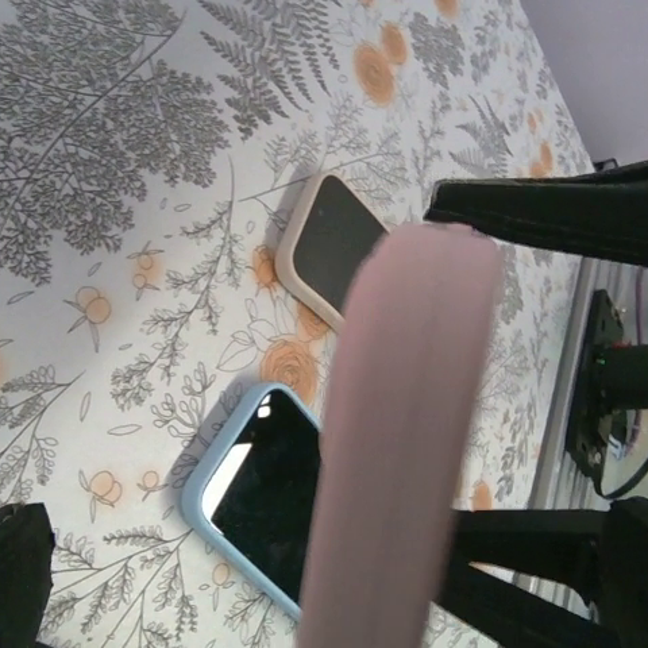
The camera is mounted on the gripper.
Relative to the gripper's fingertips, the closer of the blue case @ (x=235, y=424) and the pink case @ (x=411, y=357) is the pink case.
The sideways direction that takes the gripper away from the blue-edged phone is right.
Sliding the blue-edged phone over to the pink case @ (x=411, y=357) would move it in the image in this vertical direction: up.
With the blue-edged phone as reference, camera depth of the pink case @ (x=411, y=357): closer.
